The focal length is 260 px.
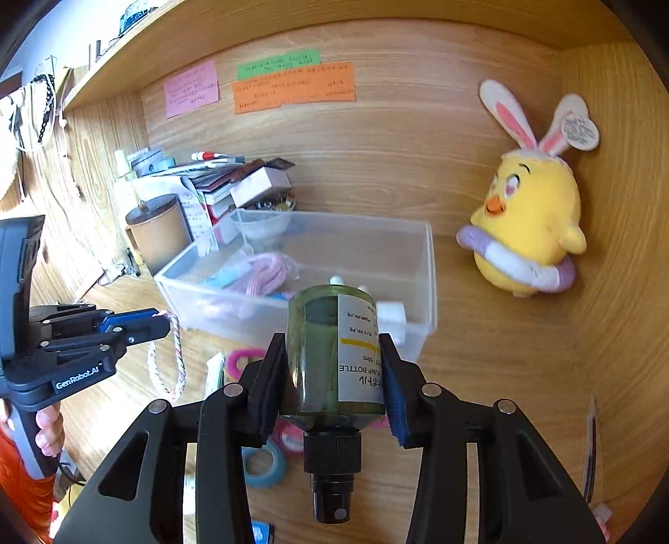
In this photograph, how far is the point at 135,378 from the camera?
0.21m

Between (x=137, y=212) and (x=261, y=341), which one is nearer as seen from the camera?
(x=261, y=341)

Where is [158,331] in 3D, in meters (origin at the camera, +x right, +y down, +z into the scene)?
(-0.135, 0.042, 0.170)

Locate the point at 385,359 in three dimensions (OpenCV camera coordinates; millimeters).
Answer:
(21, 31, 94)

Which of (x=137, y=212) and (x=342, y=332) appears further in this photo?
(x=137, y=212)

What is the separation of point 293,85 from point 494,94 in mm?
289

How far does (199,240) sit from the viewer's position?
0.27 metres

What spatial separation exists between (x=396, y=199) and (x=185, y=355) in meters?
0.36

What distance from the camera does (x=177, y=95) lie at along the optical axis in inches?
13.72

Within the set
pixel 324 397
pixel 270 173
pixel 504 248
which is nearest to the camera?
pixel 324 397

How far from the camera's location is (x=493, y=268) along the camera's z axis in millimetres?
247

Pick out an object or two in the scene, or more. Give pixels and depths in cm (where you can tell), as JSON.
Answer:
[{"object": "pastel braided cord", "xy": [177, 355]}, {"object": "yellow chick plush", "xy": [527, 226], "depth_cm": 20.2}, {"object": "clear plastic bin", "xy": [422, 268]}, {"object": "green pump bottle", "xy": [330, 355], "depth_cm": 8.7}]

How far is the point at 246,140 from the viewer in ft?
1.28

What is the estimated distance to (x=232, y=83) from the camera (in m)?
0.32

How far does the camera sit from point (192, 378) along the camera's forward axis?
0.21 metres

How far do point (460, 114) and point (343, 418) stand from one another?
381 mm

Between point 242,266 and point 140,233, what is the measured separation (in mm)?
182

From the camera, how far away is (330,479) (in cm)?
6.7
